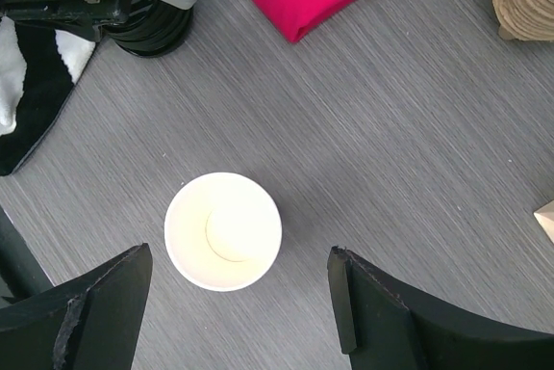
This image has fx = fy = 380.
### To grasp the tan paper cup near [223, 226], what opening width is needed in centimetres?
8.8 cm

### I'd like the distance from the camera to the tan paper cup near [223, 226]. Use centimetres.
37.2 cm

